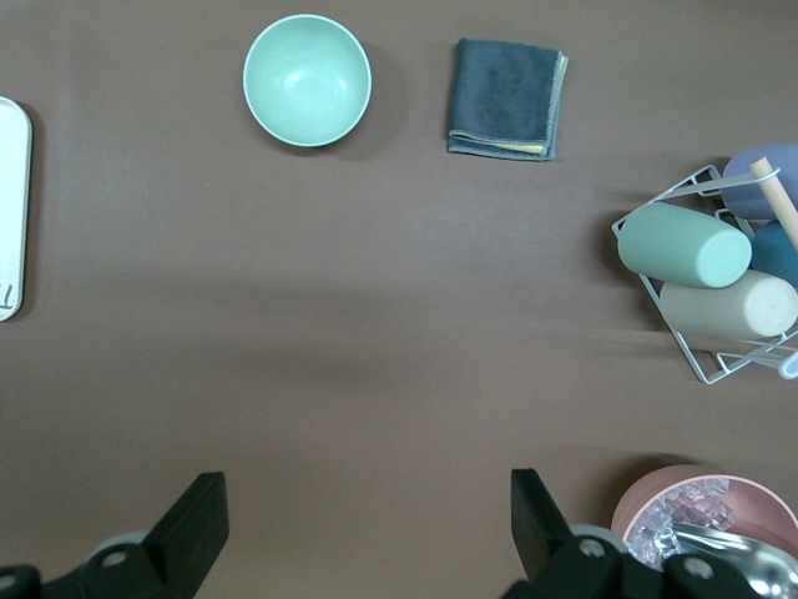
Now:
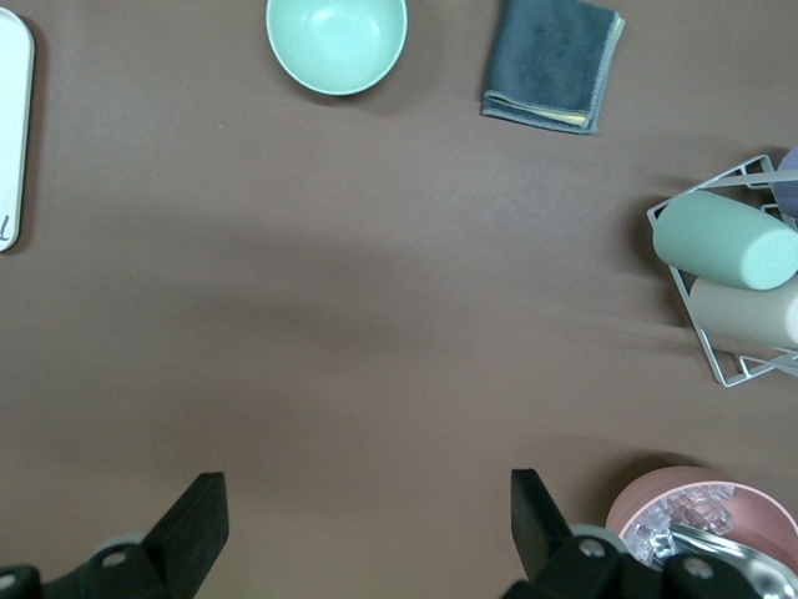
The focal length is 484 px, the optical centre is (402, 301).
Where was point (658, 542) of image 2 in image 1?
[663, 543]
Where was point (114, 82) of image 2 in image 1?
[106, 153]
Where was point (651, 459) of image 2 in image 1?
[648, 462]
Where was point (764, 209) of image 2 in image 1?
[718, 213]
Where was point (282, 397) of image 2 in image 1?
[284, 435]
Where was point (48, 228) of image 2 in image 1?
[49, 294]
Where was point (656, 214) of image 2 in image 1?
[619, 227]
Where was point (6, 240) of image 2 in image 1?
[10, 308]
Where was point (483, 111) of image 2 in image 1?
[449, 149]
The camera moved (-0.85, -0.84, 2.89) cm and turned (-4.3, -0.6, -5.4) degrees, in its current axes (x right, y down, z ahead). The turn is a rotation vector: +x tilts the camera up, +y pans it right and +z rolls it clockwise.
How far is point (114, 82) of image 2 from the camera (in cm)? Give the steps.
Match in image 1: (106, 153)
Lens distortion: small
Without the rotation = (106, 153) rotated by (4.3, 0.6, 5.4) degrees = (122, 85)
Disparity in x = 122 - 114 = 8 px, too small to triangulate
Estimated depth ≈ 53.2 cm
